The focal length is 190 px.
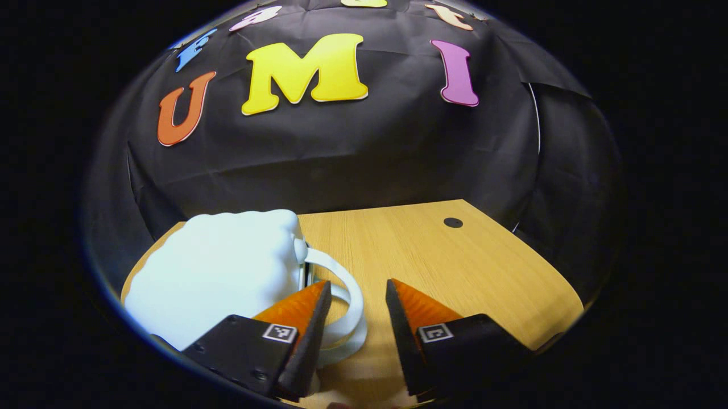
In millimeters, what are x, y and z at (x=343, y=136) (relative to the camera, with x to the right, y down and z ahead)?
(-51, -204, 426)

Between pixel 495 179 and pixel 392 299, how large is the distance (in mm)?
668

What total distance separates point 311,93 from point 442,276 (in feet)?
1.799

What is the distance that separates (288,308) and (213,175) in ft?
1.769

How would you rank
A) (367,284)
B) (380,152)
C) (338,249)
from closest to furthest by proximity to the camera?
1. (367,284)
2. (338,249)
3. (380,152)

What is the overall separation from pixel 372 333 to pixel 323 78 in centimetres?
60.3

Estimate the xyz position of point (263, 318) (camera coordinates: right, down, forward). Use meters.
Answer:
(-0.059, 0.076, 0.074)

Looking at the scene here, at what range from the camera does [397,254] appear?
1.114 ft

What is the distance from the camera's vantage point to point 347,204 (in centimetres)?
51.9

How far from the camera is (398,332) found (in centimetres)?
8.2

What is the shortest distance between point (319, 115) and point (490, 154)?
0.571m

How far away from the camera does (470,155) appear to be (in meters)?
0.494

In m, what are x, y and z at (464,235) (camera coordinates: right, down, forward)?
(0.242, 0.079, 0.379)

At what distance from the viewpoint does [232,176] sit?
41.7 centimetres

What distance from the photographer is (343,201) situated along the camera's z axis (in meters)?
0.514

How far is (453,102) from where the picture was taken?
41.0cm

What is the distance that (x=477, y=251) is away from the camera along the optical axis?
0.321 meters

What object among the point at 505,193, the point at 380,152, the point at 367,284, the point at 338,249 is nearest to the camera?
the point at 367,284

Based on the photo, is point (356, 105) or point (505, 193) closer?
point (356, 105)

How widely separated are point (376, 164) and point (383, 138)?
0.084 m

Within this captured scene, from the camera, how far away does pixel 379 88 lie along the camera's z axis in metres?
0.380

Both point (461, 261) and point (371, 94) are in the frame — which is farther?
point (371, 94)

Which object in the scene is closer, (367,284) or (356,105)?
(367,284)
